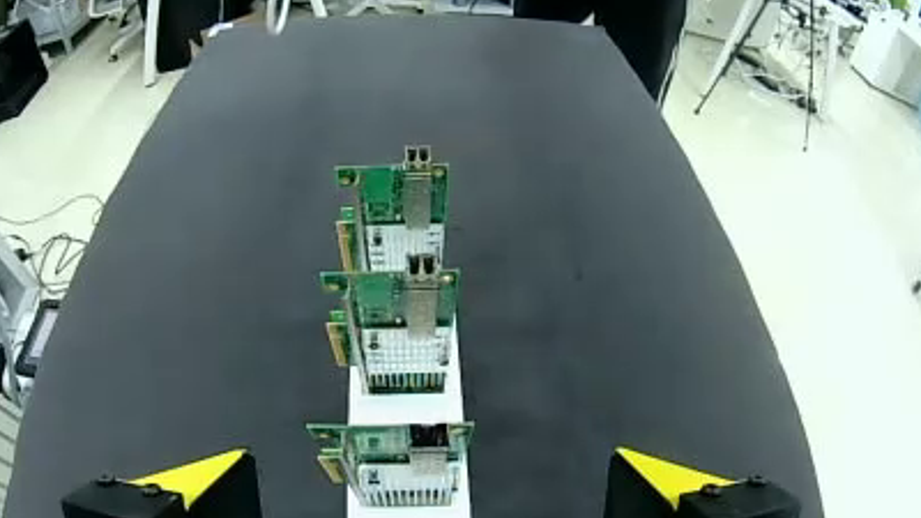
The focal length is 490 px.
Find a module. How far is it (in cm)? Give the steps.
Location: (392, 222)
Endpoints: (344, 208), (445, 208)
Size in the image = 445 − 344 = 101 px
Actual size ≈ 6.1 cm
Depth = focal length × actual size ÷ size in the image = 490 × 6.1 ÷ 101 = 29.6 cm
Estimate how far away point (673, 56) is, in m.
1.132
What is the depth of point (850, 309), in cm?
137.3
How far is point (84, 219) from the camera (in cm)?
147.6
